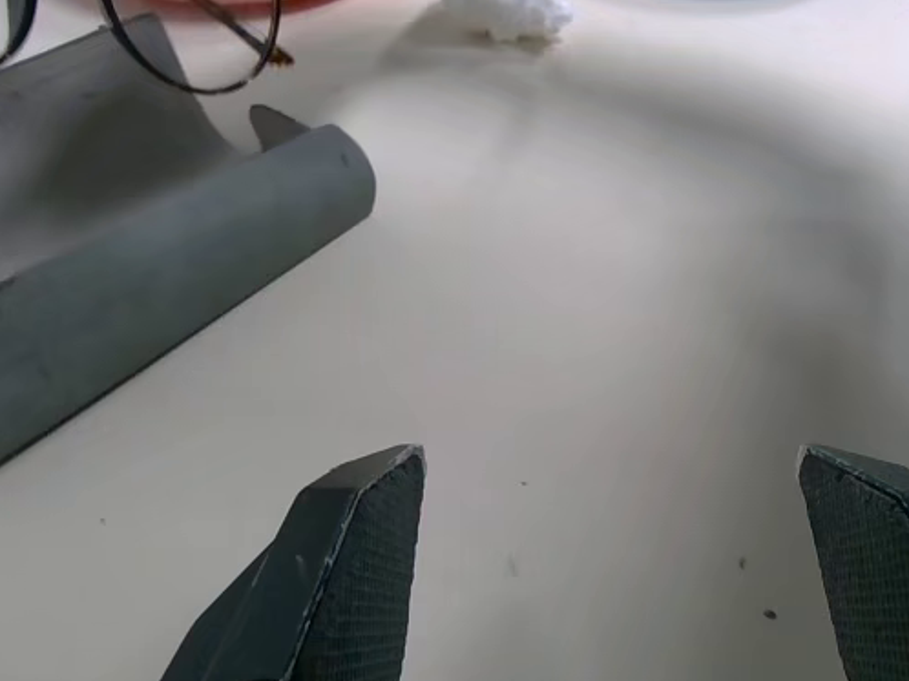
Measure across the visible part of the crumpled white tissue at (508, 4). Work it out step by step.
Actual size: about 6.0 cm
Edges: (442, 4), (564, 4)
Apparent size = 564 - 442 = 122 px
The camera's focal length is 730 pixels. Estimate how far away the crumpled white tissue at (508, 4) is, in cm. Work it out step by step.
Depth = focal length * actual size / apparent size = 730 * 6.0 / 122 = 35.9 cm
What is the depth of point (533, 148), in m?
0.289
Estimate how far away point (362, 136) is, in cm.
29.4
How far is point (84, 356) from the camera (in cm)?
19.8
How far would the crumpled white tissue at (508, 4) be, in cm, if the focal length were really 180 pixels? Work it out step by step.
Depth = focal length * actual size / apparent size = 180 * 6.0 / 122 = 8.9 cm
